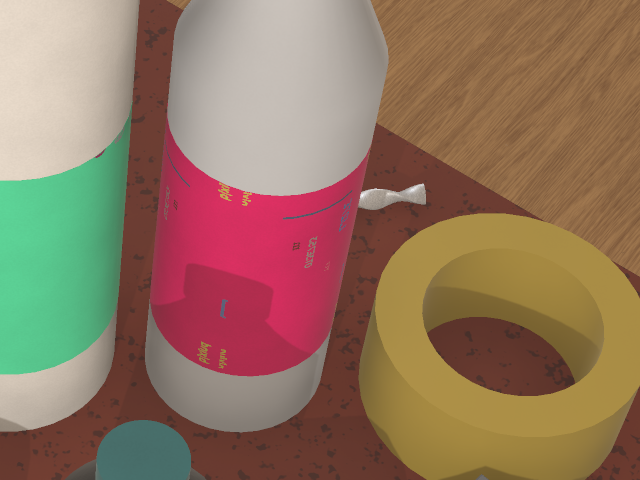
> From the camera, how far is point 138,441?
Options: 115.3 cm | 61.0 cm
61.0 cm
> Depth to point 402,446, please.
Options: 78.4 cm | 46.0 cm
78.4 cm
> Along the viewing direction, how far away is point 81,55?
Options: 62.4 cm | 291.0 cm | 134.7 cm
62.4 cm
> Depth estimate for point 228,329, please.
Options: 73.6 cm | 51.3 cm
73.6 cm
